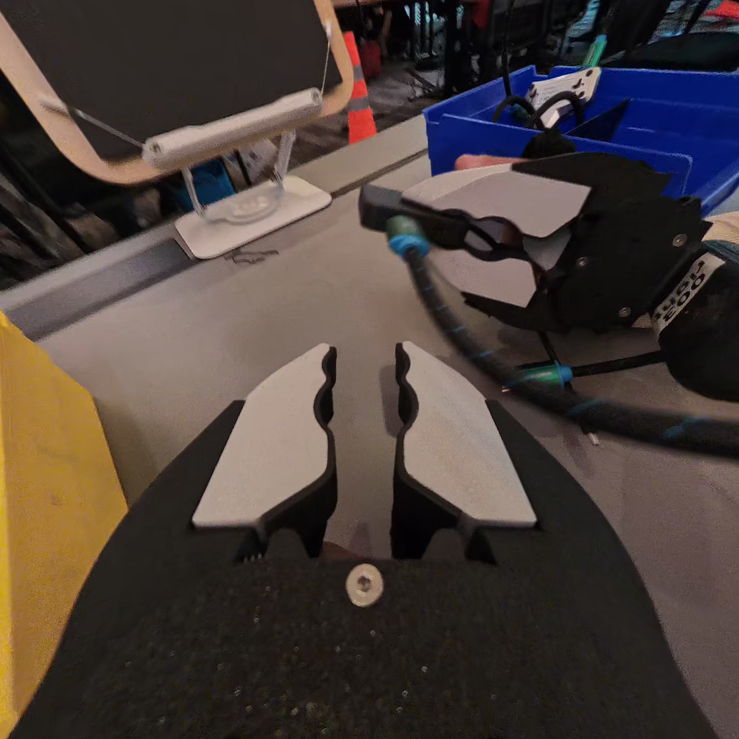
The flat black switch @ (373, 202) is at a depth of 16 centimetres.
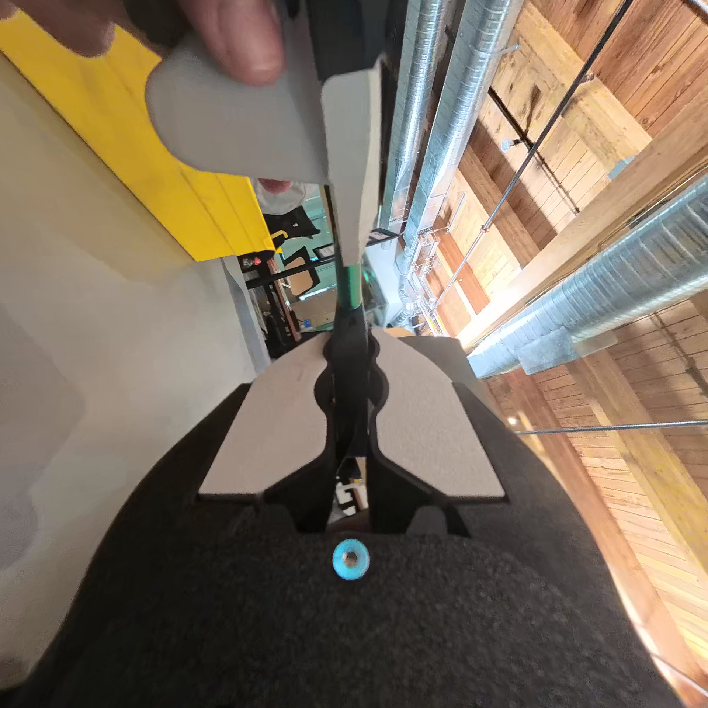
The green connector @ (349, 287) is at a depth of 11 centimetres.
